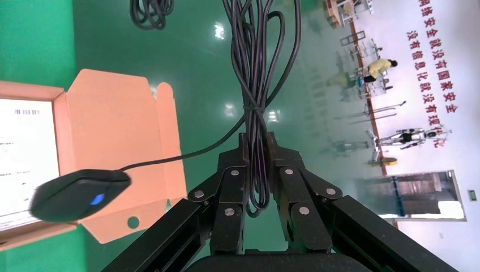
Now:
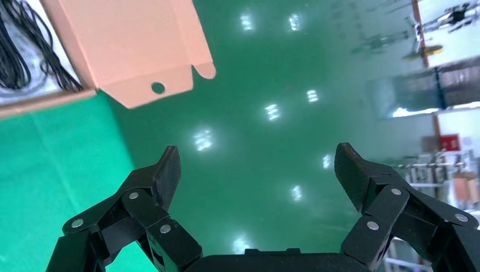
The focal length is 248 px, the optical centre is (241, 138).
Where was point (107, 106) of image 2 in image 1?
[81, 236]
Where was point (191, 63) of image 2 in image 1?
[167, 197]
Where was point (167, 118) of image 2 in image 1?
hidden
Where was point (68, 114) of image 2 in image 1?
[41, 245]
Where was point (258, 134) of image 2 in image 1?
hidden
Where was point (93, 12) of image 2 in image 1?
[95, 159]
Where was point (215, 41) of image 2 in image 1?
[192, 176]
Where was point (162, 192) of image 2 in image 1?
on the gripper
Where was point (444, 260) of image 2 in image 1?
on the gripper
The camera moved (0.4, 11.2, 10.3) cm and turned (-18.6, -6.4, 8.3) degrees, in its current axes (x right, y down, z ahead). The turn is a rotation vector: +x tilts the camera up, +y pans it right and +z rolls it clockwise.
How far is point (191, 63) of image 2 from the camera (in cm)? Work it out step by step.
Match in image 1: (167, 197)
Lens distortion: small
Without the rotation = (167, 197) rotated by (18.6, 6.4, -8.3) degrees = (201, 123)
Disparity in y = 123 - 63 = 60 px
Pixels from centre = 123 - 138 = -15 px
Depth = (focal length · move down - pixels from centre · move ahead) / disparity = (248 · 11.2 - (-15) · 10.3) / 60 = (2777.6 - (-154.5)) / 60 = 2932.1 / 60 = 48.9 cm
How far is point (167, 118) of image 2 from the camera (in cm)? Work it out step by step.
Match in image 1: hidden, so can't triangulate
Depth ≈ 45.4 cm
